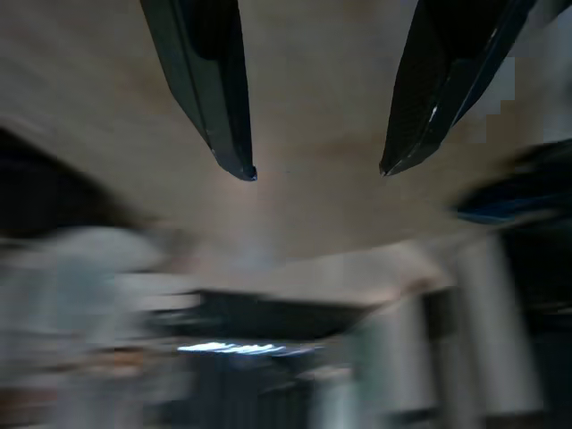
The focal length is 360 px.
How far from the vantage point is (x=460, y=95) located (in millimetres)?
73

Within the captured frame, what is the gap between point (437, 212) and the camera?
2.495ft

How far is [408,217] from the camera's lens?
77.4cm

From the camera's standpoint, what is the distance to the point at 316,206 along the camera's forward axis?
2.417ft

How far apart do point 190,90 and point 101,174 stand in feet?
2.42

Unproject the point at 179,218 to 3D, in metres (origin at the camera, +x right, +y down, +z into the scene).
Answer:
(-0.248, 0.001, 0.808)

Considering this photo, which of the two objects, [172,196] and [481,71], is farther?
[172,196]

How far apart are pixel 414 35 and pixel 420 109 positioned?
0.02 meters

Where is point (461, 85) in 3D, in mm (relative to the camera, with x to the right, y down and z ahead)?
(34, -26, 71)

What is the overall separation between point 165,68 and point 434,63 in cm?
5.4

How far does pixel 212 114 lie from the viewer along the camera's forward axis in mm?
77

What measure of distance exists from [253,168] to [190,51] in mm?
49

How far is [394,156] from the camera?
0.323 ft

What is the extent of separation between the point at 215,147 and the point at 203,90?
1.8 cm

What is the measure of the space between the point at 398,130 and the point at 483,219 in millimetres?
804

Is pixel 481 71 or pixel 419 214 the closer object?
pixel 481 71

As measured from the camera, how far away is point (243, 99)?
0.09m

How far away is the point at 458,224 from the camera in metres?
0.81

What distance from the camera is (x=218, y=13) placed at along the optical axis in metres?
0.06

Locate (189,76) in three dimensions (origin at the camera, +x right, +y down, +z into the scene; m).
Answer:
(-0.020, -0.028, 0.070)
